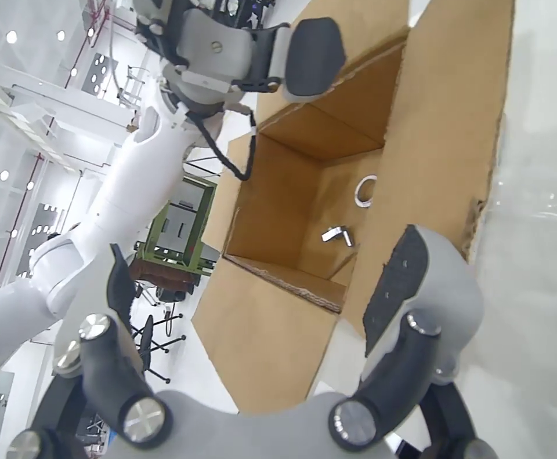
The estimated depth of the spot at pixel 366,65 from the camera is 25.5 cm.
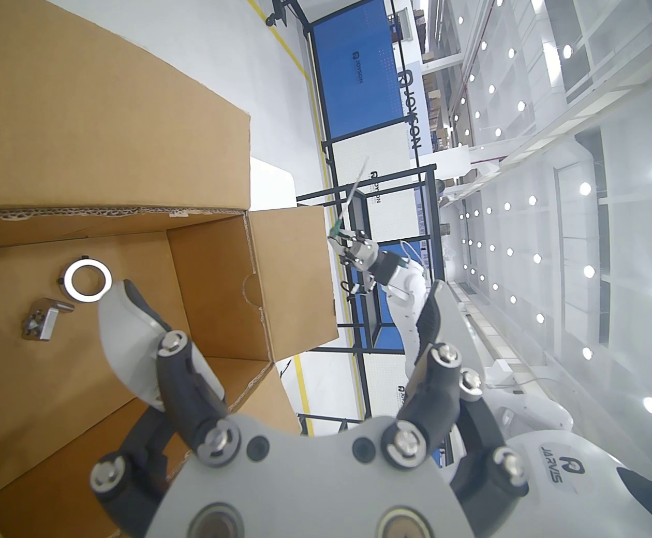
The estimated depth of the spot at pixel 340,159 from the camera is 307.7 cm.
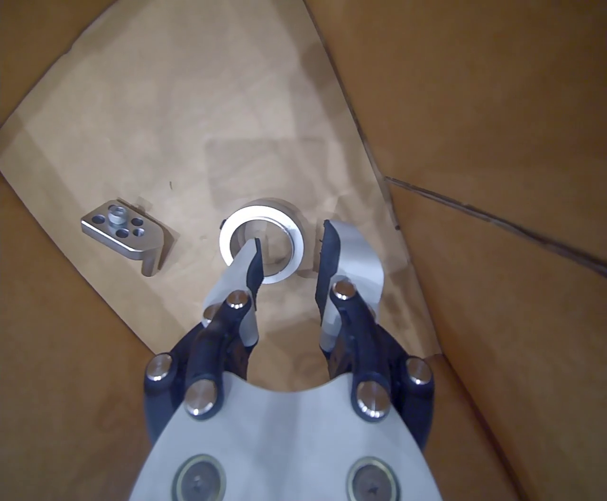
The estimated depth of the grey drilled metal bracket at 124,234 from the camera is 12.9 cm.
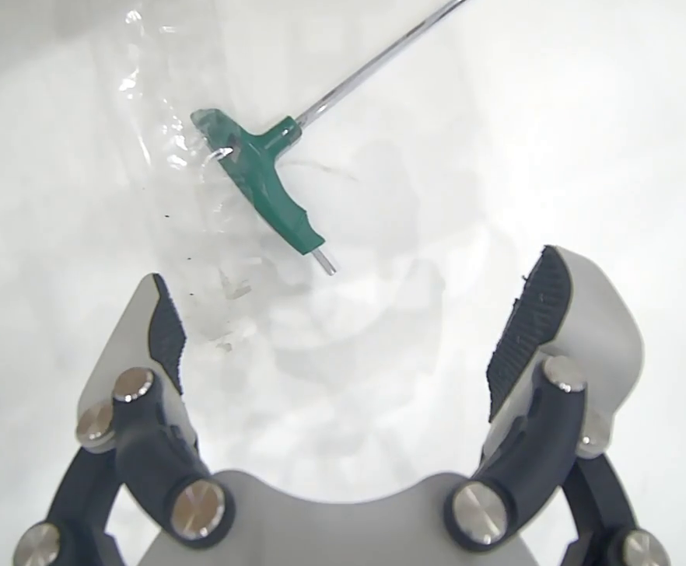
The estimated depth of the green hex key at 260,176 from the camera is 15.9 cm.
